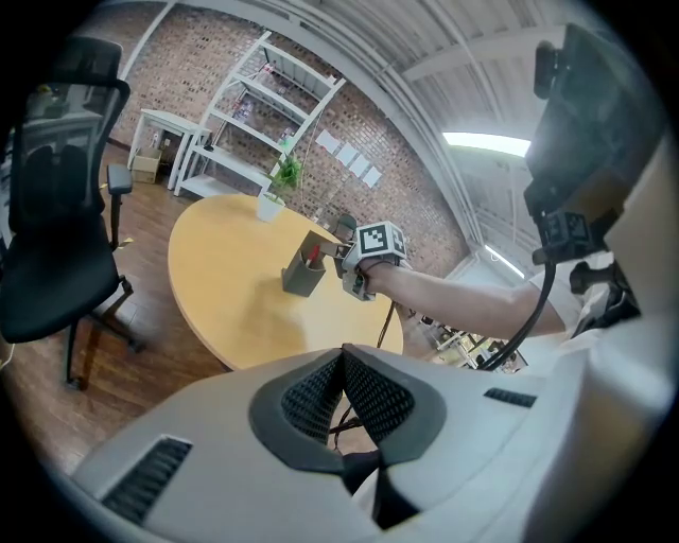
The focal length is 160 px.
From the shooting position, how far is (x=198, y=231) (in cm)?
33.9

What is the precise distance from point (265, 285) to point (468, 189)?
3802 millimetres

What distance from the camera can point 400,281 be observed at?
12.50 inches

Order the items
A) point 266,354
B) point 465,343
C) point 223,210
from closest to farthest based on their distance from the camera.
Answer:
point 266,354 < point 223,210 < point 465,343

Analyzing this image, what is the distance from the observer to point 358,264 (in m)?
0.329

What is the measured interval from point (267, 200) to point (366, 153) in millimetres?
2124

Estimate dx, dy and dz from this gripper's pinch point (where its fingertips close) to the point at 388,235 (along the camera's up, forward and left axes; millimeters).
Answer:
(123, 192, -88)

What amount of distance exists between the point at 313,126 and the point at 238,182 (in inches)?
48.41

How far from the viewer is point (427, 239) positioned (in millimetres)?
3372

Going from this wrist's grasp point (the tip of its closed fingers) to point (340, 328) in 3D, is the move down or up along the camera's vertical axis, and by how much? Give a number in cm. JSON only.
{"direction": "down", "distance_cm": 10.7}

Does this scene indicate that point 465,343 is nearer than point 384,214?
No

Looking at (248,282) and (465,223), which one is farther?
(465,223)

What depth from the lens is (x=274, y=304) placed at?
1.155ft

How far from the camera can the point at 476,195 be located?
7.894 ft

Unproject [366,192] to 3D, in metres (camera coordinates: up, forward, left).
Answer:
(1.268, 2.389, -0.428)

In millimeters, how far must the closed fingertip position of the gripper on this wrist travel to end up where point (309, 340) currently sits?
261

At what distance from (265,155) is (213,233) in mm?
2002

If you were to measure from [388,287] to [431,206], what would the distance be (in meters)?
3.348

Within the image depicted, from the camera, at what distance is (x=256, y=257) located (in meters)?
0.429

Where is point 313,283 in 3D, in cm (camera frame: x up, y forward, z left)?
(-3.3, 42.5, 7.0)

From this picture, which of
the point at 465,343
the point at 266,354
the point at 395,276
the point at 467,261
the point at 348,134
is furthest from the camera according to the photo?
the point at 467,261

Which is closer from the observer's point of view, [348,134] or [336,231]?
[348,134]

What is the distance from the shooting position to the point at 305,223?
3.030 feet

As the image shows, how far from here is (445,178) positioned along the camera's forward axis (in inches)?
94.13

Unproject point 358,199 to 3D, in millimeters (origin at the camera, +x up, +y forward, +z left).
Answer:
(1152, 2431, -294)

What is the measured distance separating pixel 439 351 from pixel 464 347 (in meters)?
0.982

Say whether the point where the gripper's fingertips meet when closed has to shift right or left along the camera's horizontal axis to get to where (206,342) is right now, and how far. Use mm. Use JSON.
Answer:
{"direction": "left", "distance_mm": 223}
